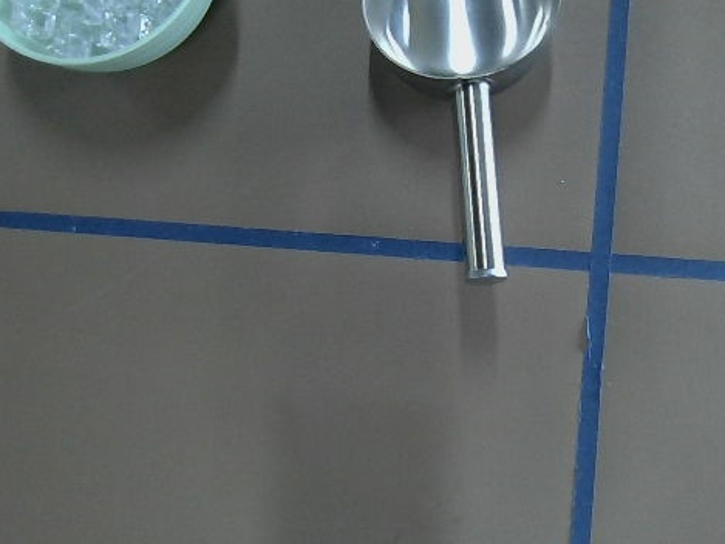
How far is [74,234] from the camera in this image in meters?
0.409

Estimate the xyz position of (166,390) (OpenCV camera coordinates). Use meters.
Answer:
(-0.105, 0.064, 0.392)

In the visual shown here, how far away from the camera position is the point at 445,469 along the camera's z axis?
1.194 ft

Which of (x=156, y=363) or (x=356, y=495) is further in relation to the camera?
(x=156, y=363)

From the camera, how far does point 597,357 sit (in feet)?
1.169

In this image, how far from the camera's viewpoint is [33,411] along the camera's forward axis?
40.3 centimetres

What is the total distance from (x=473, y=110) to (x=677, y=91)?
11.6cm

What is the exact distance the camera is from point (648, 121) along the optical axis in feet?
1.190

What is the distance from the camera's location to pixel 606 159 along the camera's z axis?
1.196ft

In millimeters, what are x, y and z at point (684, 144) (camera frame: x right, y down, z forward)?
(165, -66, 359)

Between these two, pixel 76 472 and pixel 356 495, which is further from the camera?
pixel 76 472

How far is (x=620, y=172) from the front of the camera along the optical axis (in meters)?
0.363

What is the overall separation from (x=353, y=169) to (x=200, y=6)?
0.111 meters

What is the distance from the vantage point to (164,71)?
40.9 cm

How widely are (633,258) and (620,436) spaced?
9.0cm

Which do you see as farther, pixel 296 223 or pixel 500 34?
pixel 296 223

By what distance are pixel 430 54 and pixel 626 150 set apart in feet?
0.369

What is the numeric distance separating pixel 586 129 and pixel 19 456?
1.159 feet

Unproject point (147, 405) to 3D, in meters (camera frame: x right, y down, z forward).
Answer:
(-0.116, 0.072, 0.393)

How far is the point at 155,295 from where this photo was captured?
15.67 inches

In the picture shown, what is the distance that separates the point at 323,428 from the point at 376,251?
98 millimetres
